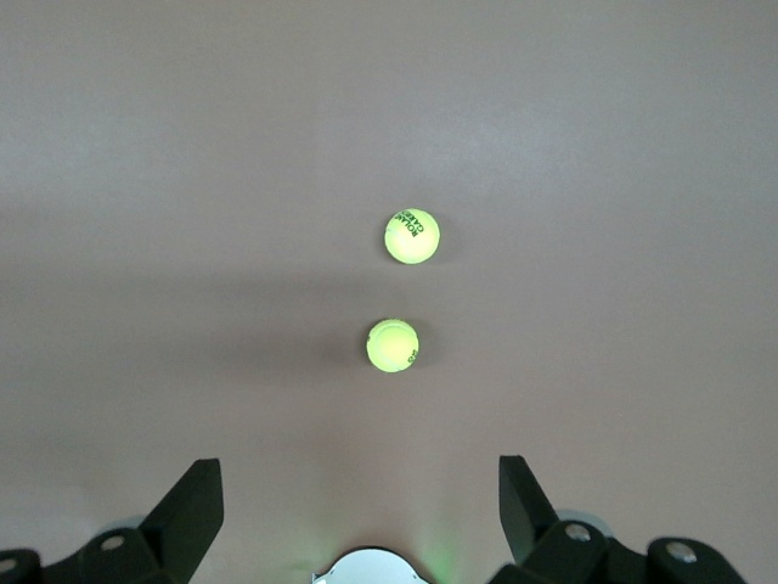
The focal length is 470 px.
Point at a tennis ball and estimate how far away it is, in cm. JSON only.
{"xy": [411, 236], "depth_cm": 55.7}
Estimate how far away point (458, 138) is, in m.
0.59
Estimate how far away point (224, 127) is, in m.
0.60
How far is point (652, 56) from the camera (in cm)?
56.5
